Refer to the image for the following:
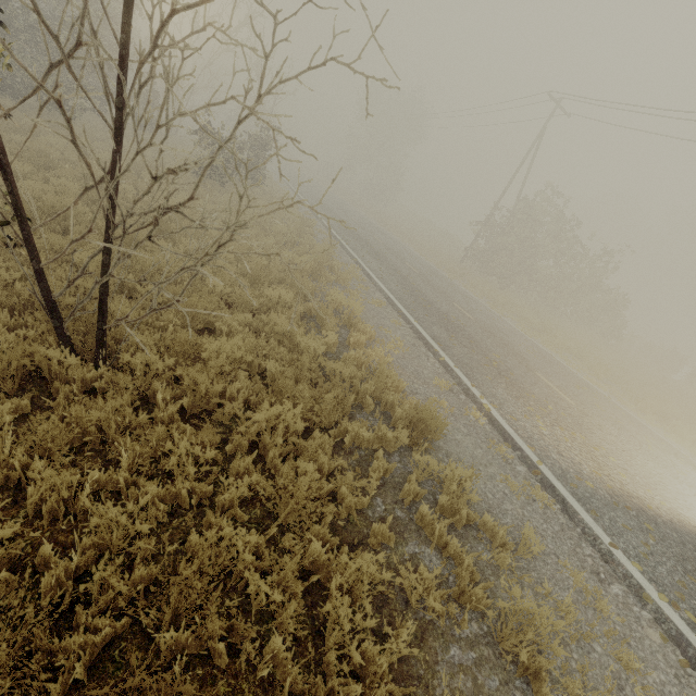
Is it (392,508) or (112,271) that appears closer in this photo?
(112,271)

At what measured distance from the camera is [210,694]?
2535 mm

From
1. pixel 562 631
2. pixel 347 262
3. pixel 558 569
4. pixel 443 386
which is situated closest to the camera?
pixel 562 631

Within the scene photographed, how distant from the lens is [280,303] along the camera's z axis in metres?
8.02

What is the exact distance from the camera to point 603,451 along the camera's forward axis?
7.69 meters

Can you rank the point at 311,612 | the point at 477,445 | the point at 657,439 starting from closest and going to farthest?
1. the point at 311,612
2. the point at 477,445
3. the point at 657,439

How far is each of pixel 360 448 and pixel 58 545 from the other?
3.49m

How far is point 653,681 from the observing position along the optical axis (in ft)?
12.3

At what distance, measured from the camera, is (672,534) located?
19.5 ft

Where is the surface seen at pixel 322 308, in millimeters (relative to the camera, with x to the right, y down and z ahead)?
(-593, -921, 8078)

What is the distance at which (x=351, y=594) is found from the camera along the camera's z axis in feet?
11.0

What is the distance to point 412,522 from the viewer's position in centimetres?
436

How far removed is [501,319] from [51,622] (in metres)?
17.0

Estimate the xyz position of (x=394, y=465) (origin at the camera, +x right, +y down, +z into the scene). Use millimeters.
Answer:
(626, 1599, 4715)

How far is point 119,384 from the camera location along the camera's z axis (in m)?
4.51

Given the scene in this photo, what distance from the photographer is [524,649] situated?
306cm

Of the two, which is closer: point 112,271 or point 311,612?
point 311,612

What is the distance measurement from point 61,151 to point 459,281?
20029 mm

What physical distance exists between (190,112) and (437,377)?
22.2 feet

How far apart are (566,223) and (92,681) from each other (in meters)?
29.8

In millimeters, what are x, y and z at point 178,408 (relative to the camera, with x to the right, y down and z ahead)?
(-2255, 805, 4641)

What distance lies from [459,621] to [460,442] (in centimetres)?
313
